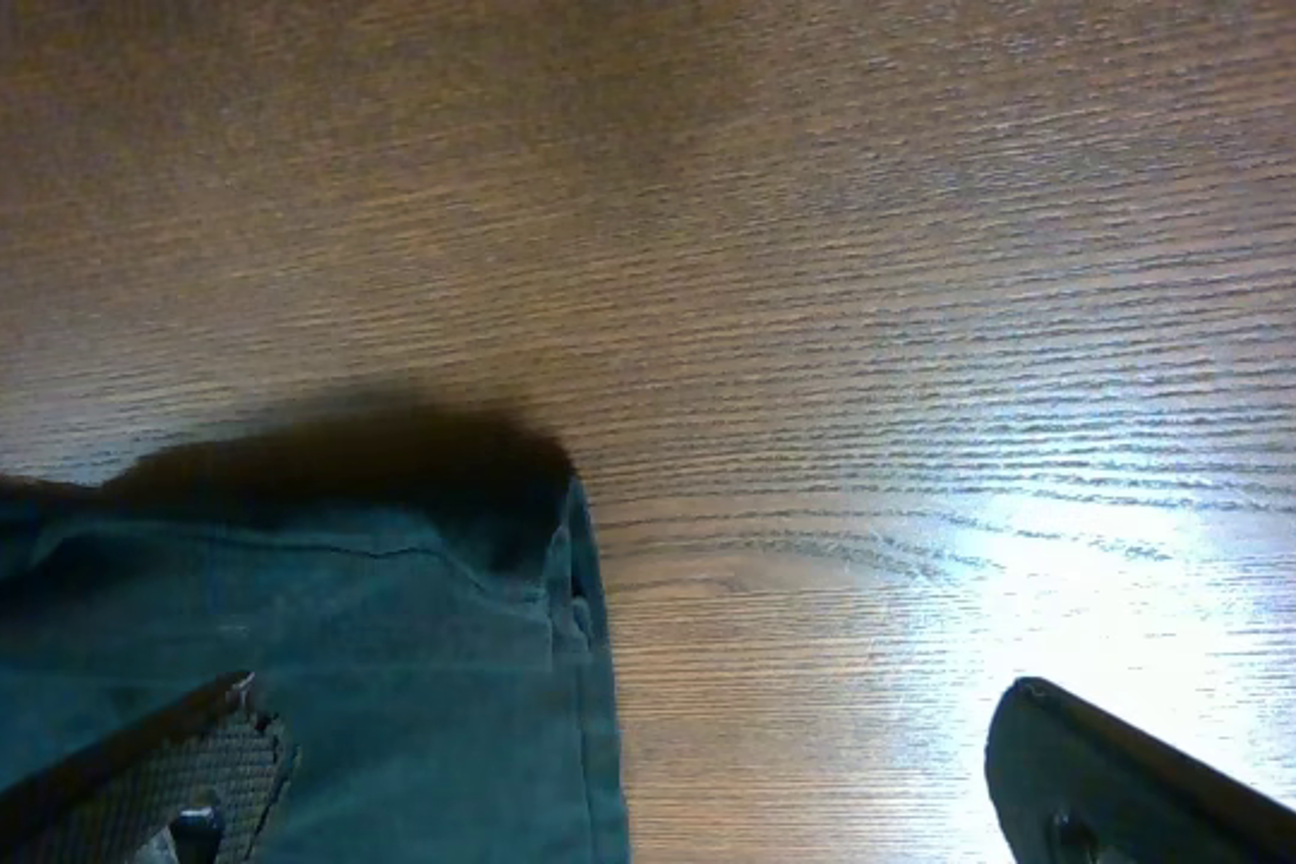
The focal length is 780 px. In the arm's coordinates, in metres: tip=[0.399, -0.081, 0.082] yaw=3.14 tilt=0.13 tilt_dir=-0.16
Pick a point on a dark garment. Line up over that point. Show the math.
Dark garment: at (70, 603)
Going straight down, the gripper lands at: (683, 425)
Error right in the picture ≈ -0.176 m
Error up in the picture ≈ -0.066 m
Picture right, in the arm's axes = (cos(yaw), sin(yaw)) = (cos(3.14), sin(3.14)) = (-1.000, 0.002)
Picture up, in the arm's axes = (-sin(yaw), cos(yaw)) = (-0.002, -1.000)
Move = error right * picture right + error up * picture up = -0.176 * (-1.000, 0.002) + (-0.066) * (-0.002, -1.000) = (0.176, 0.066) m
New position = tip + move = (0.399, -0.081) + (0.176, 0.066) = (0.575, -0.015) m
Distance to move = sqrt(0.176^2 + 0.066^2) = 0.188 m
Lined up before moving (within 0.02 m)? 0.188 >= 0.02, so no
